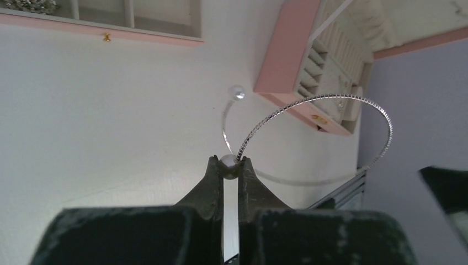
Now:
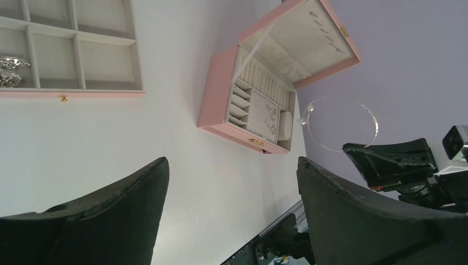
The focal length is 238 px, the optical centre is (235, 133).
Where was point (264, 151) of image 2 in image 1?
[319, 128]
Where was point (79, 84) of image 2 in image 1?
[126, 21]
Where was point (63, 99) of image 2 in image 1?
[106, 39]
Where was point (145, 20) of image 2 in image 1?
out of view
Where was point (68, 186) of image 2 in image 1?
[107, 147]
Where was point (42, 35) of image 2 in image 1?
out of view
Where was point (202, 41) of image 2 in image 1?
out of view
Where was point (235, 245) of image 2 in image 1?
hidden
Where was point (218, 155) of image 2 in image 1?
[271, 128]
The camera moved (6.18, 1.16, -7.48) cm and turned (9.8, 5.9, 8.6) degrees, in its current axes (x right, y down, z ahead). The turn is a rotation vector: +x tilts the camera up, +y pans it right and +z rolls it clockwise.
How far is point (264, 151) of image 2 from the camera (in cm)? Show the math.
Same point in image 1: (319, 128)
Lens distortion: small
With the camera's turn undone = (319, 128) rotated by (-9.8, -5.9, -8.6) degrees = (294, 158)
Shift in x = 294 - 264 = 30 px
Pixels from centre = 294 - 235 = 59 px
Depth = (focal length * move right - pixels from centre * move ahead) / shift = (238 * 6.18 - 59 * (-7.48)) / 30 = (1470.84 - (-441.32)) / 30 = 1912.16 / 30 = 63.7 cm
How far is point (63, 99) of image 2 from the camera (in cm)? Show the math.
Same point in image 1: (106, 39)
Lens distortion: small
With the camera's turn undone = (106, 39) rotated by (-9.8, -5.9, -8.6) degrees = (69, 101)
Shift in x = 69 - 63 = 6 px, too small to triangulate
Depth ≈ 31.3 cm
